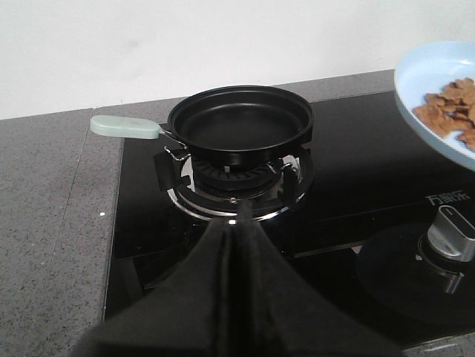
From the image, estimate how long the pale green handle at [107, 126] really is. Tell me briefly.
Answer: The span of the pale green handle at [107, 126] along its longest direction is 66 mm.
